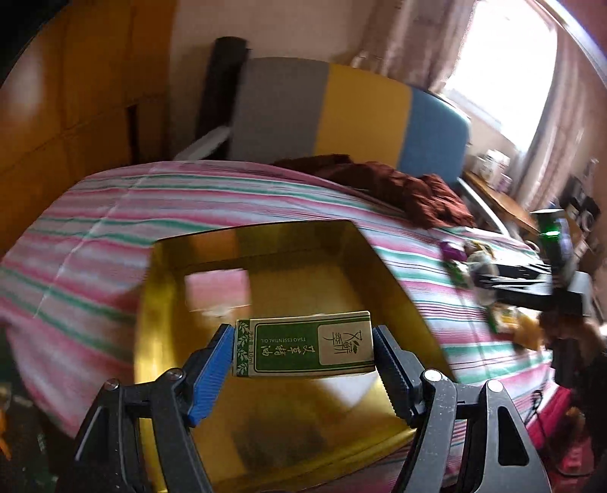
The photo places the spot at pixel x=346, y=152 at a depth of 36 inches.
Between the spot at pixel x=197, y=185 and the spot at pixel x=442, y=150, the distance is 42 inches.
Measured from the camera, the closer of the spot at pixel x=385, y=162 and the spot at pixel x=289, y=247 is the spot at pixel x=289, y=247.
From the viewpoint of this photo, the spot at pixel x=480, y=199 is 33 inches away.
Measured point to point, the spot at pixel x=179, y=198 and the spot at pixel x=289, y=247 are 10 inches apart.
The estimated distance from the spot at pixel x=346, y=152 to the spot at pixel x=385, y=162 is 7 inches.
